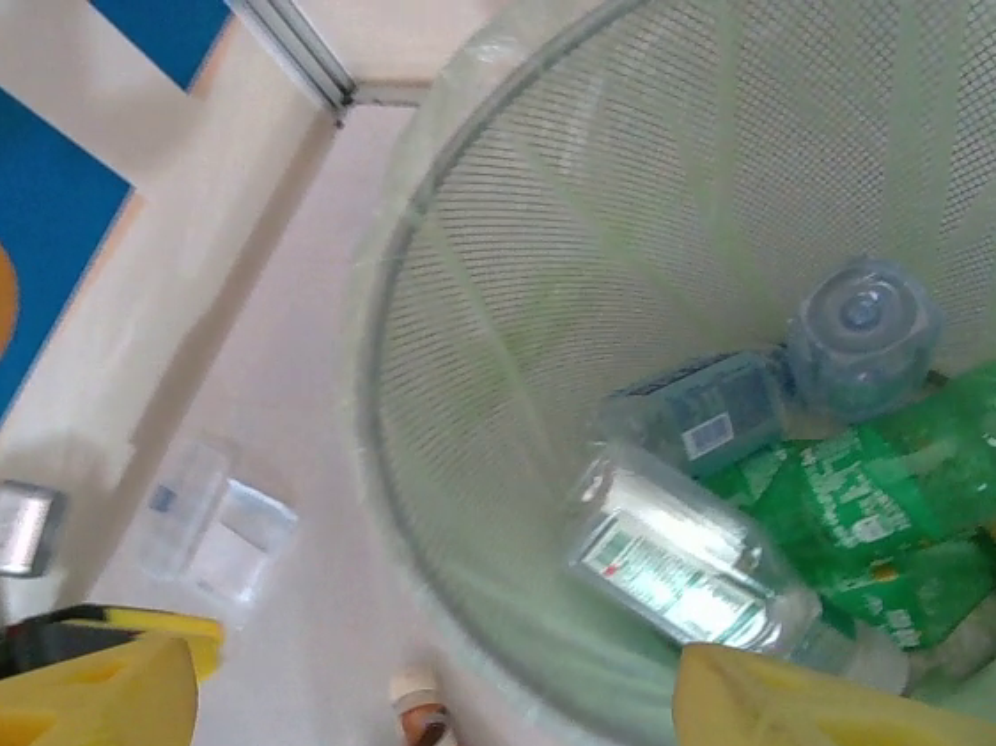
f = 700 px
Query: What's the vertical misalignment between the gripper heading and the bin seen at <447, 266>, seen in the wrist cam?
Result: up by 0.2 inches
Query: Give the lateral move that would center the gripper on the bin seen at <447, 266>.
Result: right by 0.2 inches
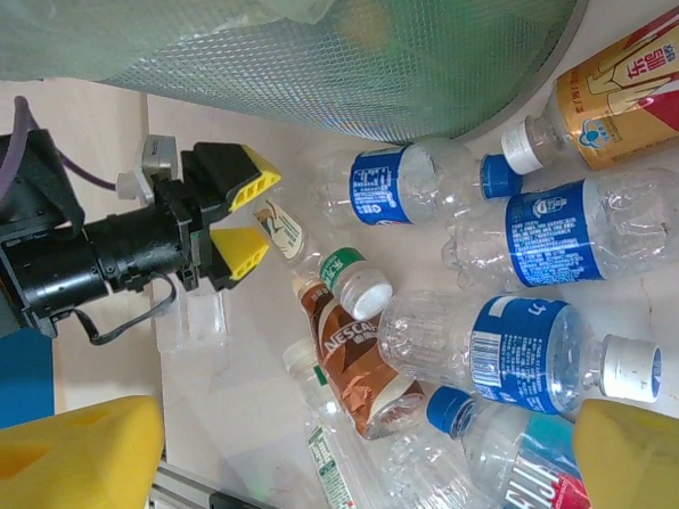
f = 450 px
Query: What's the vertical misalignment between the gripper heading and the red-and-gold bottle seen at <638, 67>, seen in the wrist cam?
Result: up by 2.4 inches
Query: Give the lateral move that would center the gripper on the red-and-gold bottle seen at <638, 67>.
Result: right by 4.9 inches
